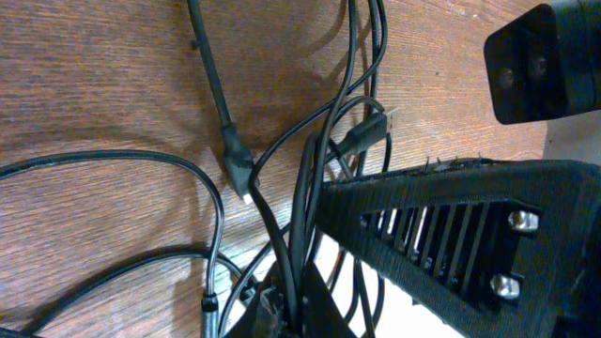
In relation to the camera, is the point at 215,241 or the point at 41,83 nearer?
the point at 41,83

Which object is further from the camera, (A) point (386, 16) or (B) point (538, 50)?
(A) point (386, 16)

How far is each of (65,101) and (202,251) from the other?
0.259 feet

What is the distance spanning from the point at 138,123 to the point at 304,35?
0.295 feet

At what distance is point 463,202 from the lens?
0.319ft

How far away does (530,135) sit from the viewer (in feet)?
1.351

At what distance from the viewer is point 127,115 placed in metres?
0.111

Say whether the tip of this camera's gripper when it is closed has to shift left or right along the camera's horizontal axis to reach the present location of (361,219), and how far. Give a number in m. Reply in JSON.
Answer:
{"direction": "right", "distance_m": 0.022}

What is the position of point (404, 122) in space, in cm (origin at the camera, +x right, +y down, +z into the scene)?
(7.5, -3.4, 22.1)

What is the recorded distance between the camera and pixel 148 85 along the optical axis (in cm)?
11.4

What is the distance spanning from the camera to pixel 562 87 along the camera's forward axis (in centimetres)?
11.2

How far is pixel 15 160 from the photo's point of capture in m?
0.094

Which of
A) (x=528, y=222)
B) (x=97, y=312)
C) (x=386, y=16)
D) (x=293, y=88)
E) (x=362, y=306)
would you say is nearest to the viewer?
(x=528, y=222)

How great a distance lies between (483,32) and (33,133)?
1.070 ft

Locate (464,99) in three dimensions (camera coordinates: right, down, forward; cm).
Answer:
(14.7, -6.3, 27.3)

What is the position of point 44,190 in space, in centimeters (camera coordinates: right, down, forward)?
(-8.5, 0.7, 10.0)

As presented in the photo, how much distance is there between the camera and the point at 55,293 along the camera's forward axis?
107 millimetres

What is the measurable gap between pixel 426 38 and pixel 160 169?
7.92 inches

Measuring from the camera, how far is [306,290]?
7.4 cm

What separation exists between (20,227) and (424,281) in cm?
13.4

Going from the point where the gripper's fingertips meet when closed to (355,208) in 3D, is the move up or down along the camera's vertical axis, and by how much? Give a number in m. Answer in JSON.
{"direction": "up", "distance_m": 0.020}

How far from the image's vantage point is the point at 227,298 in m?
0.153

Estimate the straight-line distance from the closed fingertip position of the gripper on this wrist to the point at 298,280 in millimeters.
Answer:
15

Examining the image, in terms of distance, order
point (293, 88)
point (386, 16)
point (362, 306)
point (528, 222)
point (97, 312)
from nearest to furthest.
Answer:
point (528, 222), point (97, 312), point (293, 88), point (386, 16), point (362, 306)

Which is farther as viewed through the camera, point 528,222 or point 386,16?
point 386,16

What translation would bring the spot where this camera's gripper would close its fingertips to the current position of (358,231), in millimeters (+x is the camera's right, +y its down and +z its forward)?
(21, -12, 14)

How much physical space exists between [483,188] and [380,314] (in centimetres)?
18.2
